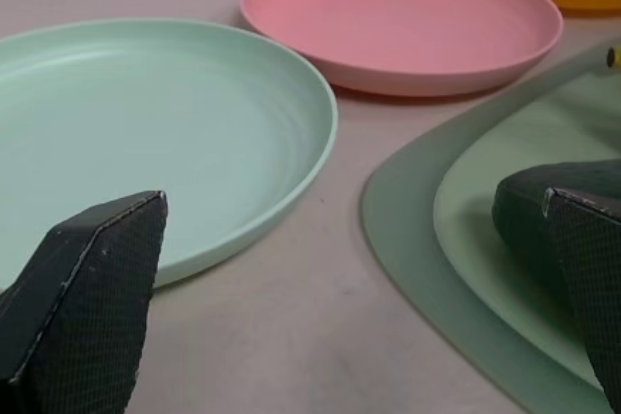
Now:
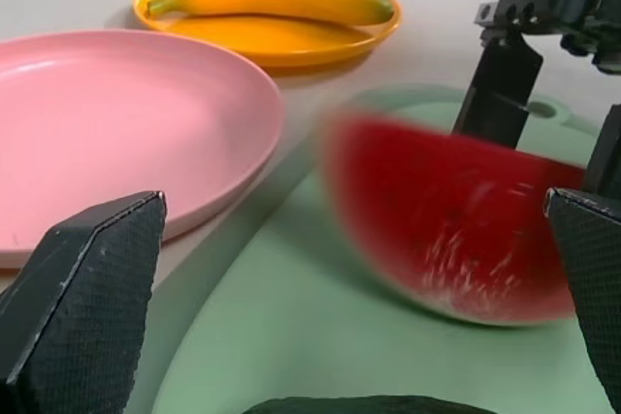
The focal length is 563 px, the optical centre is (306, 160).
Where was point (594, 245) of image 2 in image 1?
on the gripper
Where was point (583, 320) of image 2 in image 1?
on the gripper
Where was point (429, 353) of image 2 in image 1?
out of view
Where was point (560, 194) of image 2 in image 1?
on the gripper
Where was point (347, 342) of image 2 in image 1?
hidden
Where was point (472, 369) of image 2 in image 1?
out of view
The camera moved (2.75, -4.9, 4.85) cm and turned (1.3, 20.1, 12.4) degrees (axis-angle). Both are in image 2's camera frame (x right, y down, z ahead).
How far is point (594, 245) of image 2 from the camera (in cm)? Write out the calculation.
Match in image 1: it moves with the camera, so can't triangulate
Depth ≈ 8.7 cm
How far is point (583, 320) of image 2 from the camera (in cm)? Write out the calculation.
Match in image 1: it moves with the camera, so can't triangulate
Depth ≈ 9.1 cm
